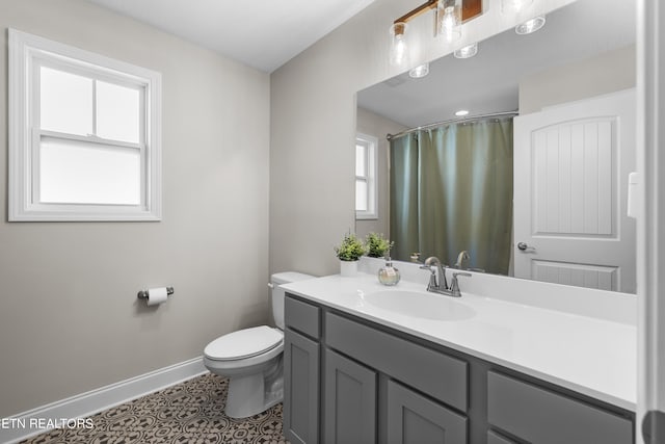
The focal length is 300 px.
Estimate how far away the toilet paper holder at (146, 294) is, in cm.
202.5
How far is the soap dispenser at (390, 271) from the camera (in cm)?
158.0
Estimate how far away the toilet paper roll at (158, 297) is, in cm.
203.1
